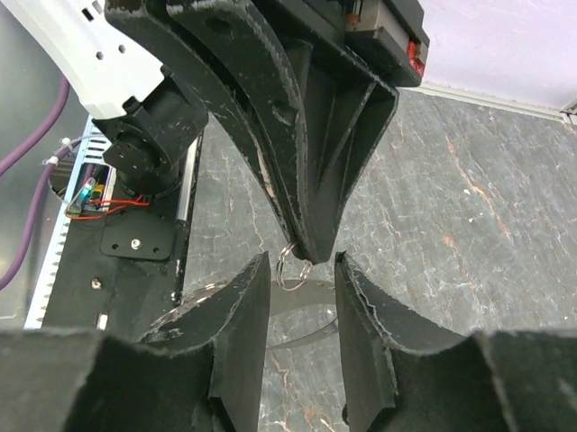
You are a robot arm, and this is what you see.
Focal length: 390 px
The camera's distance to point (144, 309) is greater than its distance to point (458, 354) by 35.3 centimetres.
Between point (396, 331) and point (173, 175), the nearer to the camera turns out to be point (396, 331).
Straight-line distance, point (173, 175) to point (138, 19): 32.6 centimetres.
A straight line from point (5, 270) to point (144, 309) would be 13.3 centimetres long.
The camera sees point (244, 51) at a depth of 10.0 centimetres.
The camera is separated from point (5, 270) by 38.0 centimetres.
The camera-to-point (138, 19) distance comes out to 10.2 centimetres.
